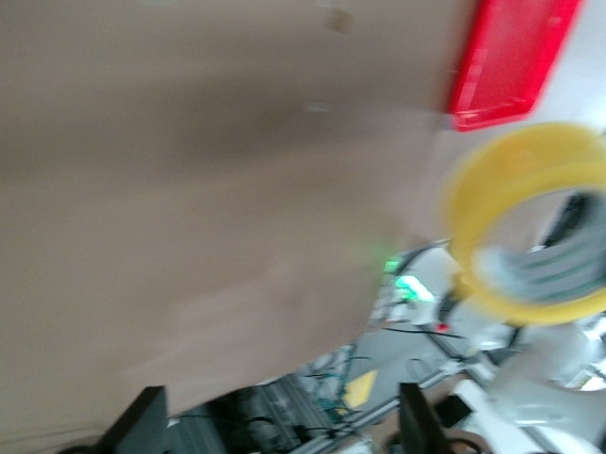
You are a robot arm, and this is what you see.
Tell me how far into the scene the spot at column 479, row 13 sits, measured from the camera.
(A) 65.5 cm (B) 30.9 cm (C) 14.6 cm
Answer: (A)
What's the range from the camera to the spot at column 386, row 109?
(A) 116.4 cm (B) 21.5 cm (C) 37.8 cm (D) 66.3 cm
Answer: (D)
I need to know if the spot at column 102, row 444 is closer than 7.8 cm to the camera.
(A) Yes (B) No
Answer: (B)
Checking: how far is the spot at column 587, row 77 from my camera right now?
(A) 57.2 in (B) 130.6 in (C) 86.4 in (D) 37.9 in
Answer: (D)
